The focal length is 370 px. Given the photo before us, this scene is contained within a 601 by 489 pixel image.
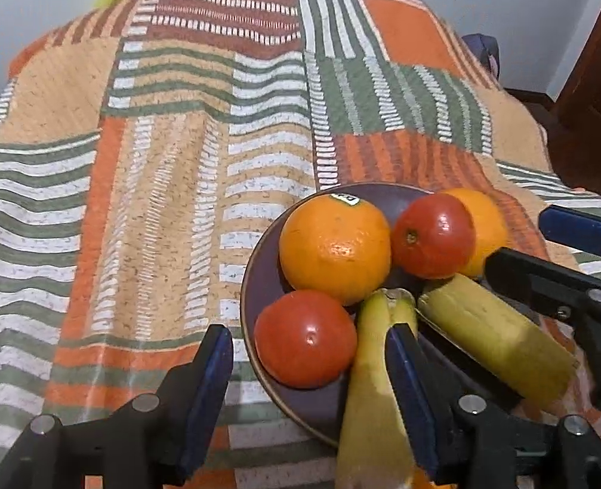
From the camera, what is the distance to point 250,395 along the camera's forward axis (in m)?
0.184

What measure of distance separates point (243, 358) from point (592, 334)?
16.8 cm

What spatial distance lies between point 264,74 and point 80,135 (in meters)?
0.191

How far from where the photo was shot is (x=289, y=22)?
0.396 m

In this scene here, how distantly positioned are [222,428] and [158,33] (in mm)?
359

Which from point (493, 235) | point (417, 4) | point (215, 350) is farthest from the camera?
point (417, 4)

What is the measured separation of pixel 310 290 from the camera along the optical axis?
195 mm

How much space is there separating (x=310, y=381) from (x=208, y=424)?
0.093 meters

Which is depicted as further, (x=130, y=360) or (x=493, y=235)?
(x=493, y=235)

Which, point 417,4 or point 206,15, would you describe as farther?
point 417,4

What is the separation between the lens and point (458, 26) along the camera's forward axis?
125.3 cm

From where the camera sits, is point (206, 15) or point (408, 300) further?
point (206, 15)

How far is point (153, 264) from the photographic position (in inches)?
8.93

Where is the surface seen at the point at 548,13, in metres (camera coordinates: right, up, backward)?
(1.219, 1.142, -1.230)

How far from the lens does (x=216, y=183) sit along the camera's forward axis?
27.6cm

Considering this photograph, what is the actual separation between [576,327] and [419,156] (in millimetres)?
249

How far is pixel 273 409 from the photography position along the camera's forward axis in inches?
7.10

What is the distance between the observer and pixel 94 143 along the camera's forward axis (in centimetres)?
26.3

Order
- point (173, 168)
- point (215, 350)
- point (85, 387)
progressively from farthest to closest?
point (173, 168)
point (85, 387)
point (215, 350)

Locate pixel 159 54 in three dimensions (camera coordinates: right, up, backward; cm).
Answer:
(-13.8, 18.3, -30.4)

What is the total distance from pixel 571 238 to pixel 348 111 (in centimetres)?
24.2

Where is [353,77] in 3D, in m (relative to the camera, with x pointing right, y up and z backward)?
(0.054, 0.174, -0.354)

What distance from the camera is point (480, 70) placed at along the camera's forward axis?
44.5 centimetres
